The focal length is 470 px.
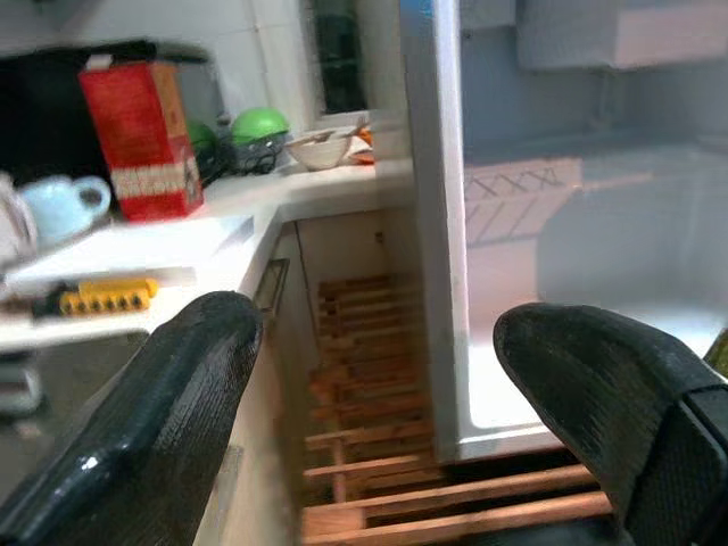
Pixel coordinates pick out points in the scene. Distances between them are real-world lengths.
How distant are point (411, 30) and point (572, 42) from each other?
24.9cm

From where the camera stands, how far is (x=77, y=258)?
22.62 inches

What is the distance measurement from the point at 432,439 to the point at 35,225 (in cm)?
58.8

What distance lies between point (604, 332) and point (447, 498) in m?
0.379

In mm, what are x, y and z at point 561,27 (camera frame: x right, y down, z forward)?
(195, -254, 473)

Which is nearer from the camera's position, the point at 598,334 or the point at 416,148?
the point at 598,334

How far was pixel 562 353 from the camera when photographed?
82mm

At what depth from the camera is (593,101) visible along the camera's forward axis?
621 mm

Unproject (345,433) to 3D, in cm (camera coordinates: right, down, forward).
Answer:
(-2.7, 16.5, 47.9)

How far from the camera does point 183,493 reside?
66 mm

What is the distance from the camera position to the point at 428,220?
0.340 m

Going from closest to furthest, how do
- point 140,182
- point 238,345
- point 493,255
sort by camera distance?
point 238,345, point 493,255, point 140,182

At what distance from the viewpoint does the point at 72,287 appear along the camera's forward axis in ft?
1.493

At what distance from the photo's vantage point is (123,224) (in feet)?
2.416

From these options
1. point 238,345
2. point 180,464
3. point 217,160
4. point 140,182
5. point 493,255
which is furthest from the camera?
point 217,160

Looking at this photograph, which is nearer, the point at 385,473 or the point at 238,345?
the point at 238,345

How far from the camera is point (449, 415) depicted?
0.407 meters

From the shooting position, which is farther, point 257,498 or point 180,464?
point 257,498

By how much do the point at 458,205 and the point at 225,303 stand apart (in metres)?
0.273

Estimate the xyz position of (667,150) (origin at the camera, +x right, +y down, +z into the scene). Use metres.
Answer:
(0.343, -0.144, 0.536)

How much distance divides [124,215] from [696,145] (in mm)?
790

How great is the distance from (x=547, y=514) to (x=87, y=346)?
1.287ft

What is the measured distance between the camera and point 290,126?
1154mm
